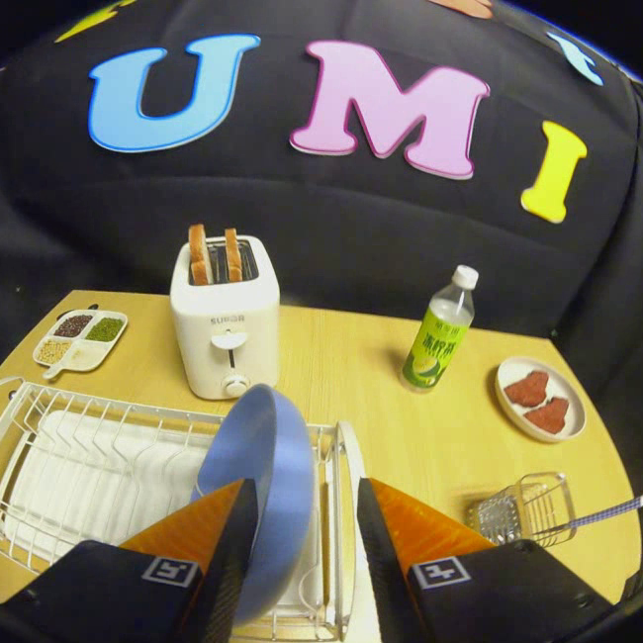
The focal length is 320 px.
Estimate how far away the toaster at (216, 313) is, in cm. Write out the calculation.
Actual span ≈ 11.1 cm
Edge pixels: (172, 313), (279, 313)
Span in the image = 279 - 172 = 107 px
Depth = focal length · actual span / span in the image = 320 · 11.1 / 107 = 33.2 cm
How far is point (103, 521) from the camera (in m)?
0.238
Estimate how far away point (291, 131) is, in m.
0.396
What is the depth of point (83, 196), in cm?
41.4
